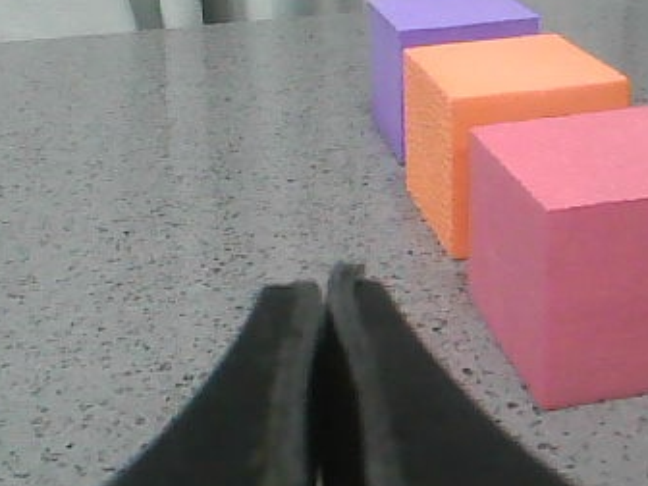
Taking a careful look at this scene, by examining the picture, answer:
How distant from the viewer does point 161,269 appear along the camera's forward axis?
13.19 inches

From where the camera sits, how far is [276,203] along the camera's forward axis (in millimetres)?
375

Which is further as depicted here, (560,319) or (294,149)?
(294,149)

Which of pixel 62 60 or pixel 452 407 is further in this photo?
pixel 62 60

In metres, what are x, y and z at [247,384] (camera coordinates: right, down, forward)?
(-0.007, 0.013, 0.093)

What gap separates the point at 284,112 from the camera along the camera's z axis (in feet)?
1.542

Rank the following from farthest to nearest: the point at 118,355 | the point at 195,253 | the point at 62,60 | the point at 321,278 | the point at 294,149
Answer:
the point at 62,60, the point at 294,149, the point at 195,253, the point at 321,278, the point at 118,355

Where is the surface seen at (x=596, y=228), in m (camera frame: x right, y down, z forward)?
(0.067, -0.004, 0.235)

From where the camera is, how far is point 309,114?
465 millimetres

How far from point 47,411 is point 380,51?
22.4 centimetres

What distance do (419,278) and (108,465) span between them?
0.394ft

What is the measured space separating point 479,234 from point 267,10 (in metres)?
0.397

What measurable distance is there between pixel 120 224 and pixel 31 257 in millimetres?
36

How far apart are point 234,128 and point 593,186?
245 mm

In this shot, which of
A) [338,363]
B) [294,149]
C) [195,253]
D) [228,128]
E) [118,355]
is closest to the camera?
[338,363]

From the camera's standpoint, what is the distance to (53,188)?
1.323 ft

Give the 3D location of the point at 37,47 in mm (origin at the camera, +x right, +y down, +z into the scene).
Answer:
(-186, -127, 605)

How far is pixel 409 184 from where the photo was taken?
37.3 centimetres

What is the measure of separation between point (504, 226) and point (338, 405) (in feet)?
0.548

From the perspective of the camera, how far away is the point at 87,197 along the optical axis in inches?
15.40

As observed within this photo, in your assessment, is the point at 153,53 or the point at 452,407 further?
the point at 153,53

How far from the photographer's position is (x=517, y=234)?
9.96 inches

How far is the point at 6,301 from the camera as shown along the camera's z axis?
321 millimetres
